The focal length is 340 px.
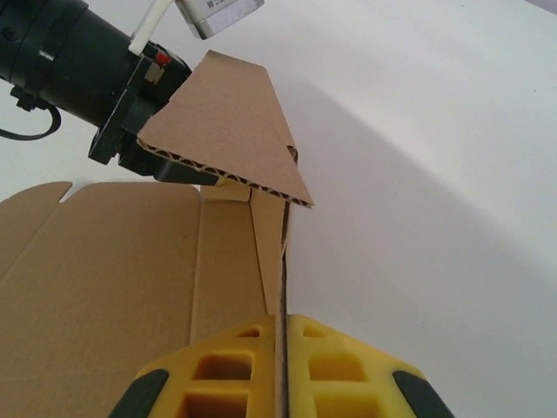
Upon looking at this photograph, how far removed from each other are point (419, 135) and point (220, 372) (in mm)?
279

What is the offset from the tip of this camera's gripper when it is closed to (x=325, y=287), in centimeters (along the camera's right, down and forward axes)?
(3.1, 2.1, 14.9)

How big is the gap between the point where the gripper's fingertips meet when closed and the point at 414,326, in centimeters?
16.5

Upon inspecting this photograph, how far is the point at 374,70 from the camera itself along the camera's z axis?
0.337 m

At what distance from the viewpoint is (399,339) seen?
22.3 centimetres

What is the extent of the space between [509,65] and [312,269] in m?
0.280

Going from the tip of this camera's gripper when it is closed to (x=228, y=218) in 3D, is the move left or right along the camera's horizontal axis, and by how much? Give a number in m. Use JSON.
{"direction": "left", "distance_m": 0.042}

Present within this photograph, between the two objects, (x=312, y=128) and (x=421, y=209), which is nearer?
(x=421, y=209)

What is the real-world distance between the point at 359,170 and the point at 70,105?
0.208 meters

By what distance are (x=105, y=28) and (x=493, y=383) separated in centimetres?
30.1

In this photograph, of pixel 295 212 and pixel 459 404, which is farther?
pixel 295 212

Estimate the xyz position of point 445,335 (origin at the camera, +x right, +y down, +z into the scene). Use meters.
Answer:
(0.108, 0.084, 0.221)

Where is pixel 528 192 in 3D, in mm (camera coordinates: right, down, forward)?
(194, -12, 263)

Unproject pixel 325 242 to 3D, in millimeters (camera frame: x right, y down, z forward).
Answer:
(35, 26, 259)

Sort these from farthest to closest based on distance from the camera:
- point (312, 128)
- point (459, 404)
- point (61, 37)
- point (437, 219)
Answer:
point (312, 128), point (437, 219), point (459, 404), point (61, 37)

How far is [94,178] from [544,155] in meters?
0.386

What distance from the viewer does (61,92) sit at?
0.565 feet

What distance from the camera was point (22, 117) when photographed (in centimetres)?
34.8

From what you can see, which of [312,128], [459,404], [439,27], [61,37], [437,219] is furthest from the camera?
[439,27]

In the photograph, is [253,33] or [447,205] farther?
[253,33]

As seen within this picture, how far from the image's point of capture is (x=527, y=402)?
20.1 centimetres

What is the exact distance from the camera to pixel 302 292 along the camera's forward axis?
24.3 cm

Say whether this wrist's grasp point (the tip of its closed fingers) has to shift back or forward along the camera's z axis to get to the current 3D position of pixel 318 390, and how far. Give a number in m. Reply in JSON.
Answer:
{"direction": "back", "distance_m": 0.034}

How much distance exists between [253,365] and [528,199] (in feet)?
0.912

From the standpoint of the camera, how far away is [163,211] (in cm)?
27.1

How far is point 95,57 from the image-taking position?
0.556 feet

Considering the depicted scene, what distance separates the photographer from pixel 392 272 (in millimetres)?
244
